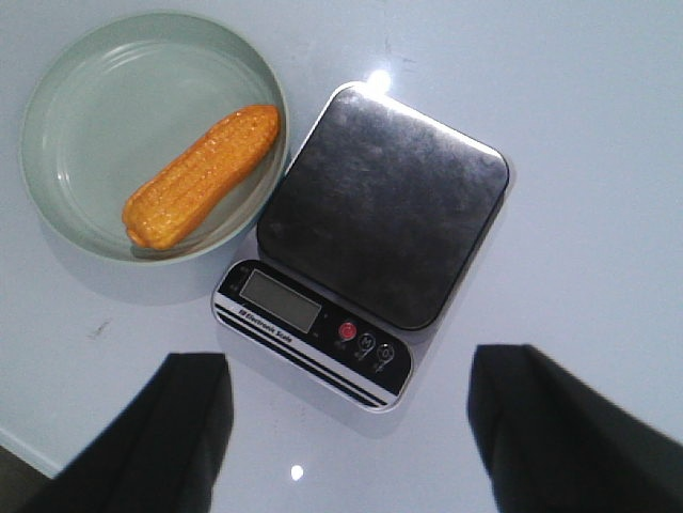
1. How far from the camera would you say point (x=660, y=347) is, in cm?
36.9
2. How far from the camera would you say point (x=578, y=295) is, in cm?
37.9
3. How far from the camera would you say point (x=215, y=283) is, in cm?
38.9
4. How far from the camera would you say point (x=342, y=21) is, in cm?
43.4
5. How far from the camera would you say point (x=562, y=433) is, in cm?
8.7
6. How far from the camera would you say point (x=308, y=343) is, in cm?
35.4
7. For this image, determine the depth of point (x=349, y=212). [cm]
35.8
